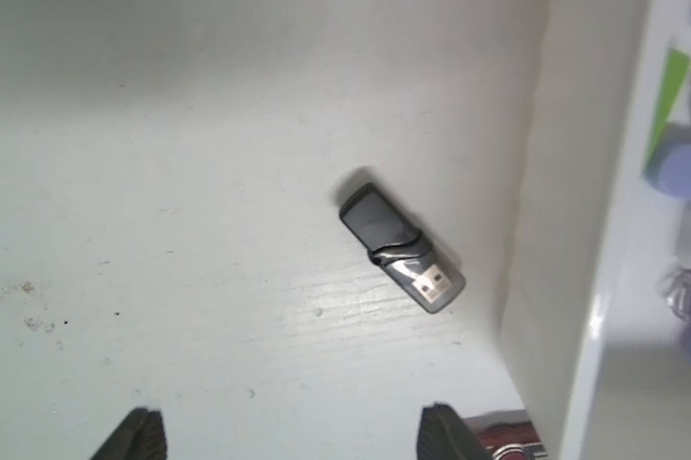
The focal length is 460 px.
1. distance from fingertips to the black usb flash drive at (400, 249) (inches)? Answer in JSON.
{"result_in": 3.2}
